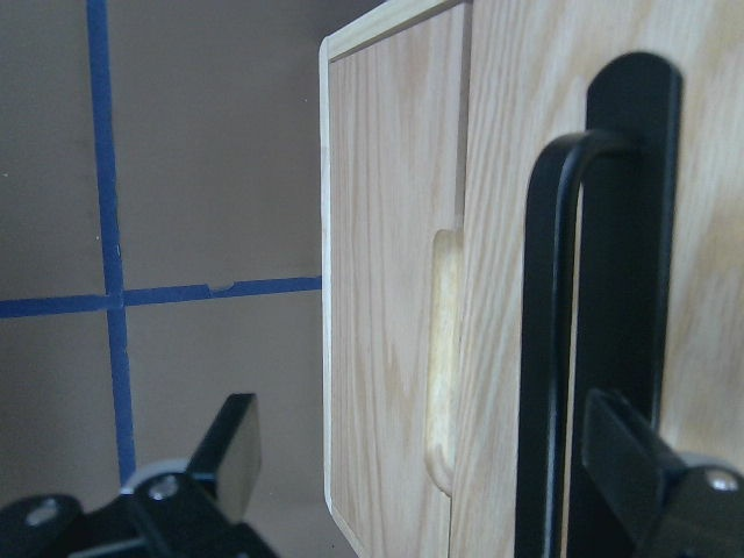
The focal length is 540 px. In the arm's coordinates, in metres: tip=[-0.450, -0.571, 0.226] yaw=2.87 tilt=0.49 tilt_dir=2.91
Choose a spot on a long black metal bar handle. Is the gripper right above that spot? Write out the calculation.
Long black metal bar handle: pixel (562, 163)
Where the gripper would land: (246, 283)
Offset right in the picture: about 0.024 m
Offset up in the picture: about 0.069 m
Picture right, in the arm's axes = (cos(yaw), sin(yaw)) = (cos(2.87), sin(2.87)) = (-0.963, 0.268)
Picture up, in the arm's axes = (-sin(yaw), cos(yaw)) = (-0.268, -0.963)
Move = offset right * picture right + offset up * picture up = 0.024 * (-0.963, 0.268) + 0.069 * (-0.268, -0.963) = (-0.042, -0.060) m
New position = tip + move = (-0.450, -0.571) + (-0.042, -0.060) = (-0.492, -0.631) m
Length of the move = sqrt((-0.042)^2 + (-0.060)^2) = 0.073 m
Lined up (within 0.02 m)? 0.073 >= 0.02, so no
